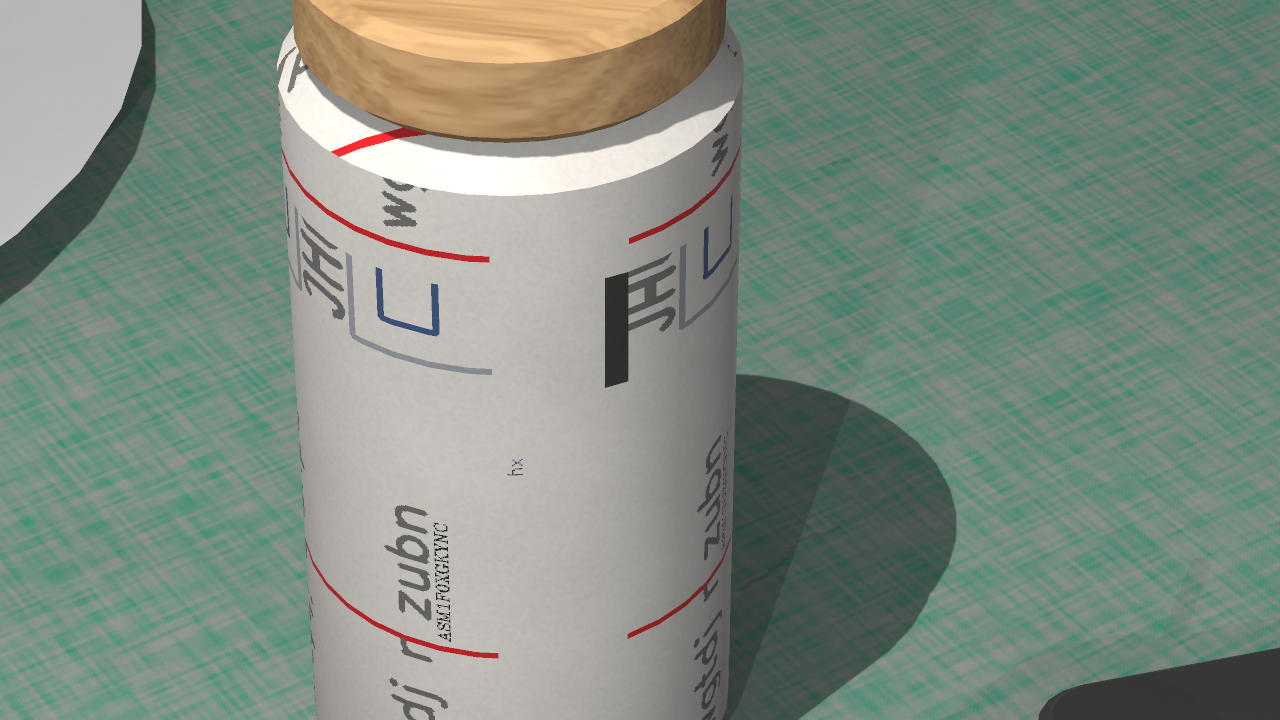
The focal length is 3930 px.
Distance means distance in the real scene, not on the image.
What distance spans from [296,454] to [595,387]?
0.434ft

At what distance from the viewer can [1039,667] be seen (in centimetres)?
59.3

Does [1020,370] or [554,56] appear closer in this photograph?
[554,56]

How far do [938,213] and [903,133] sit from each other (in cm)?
2.6

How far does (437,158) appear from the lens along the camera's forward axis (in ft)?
1.615

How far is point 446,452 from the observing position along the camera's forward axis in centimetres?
51.7

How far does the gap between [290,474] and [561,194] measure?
0.151m

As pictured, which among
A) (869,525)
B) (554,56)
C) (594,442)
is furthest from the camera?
(869,525)

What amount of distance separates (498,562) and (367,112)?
0.067 metres

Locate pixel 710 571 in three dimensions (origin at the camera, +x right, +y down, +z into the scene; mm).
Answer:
(10, 30, 549)

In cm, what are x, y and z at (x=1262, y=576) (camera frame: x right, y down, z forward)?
(9.7, 3.4, 61.0)

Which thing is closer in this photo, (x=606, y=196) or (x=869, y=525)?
(x=606, y=196)

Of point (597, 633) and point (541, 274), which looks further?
point (597, 633)

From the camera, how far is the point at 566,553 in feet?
1.728

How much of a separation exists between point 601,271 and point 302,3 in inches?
2.00

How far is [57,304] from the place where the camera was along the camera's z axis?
666mm

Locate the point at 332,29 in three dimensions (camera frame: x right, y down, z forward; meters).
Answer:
(-0.038, -0.041, 0.490)

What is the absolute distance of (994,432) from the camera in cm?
63.9

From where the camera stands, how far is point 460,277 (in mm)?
499

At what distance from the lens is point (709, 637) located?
0.557 meters

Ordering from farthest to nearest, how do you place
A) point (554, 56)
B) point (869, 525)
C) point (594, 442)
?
point (869, 525)
point (594, 442)
point (554, 56)

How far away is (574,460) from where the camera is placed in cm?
51.8
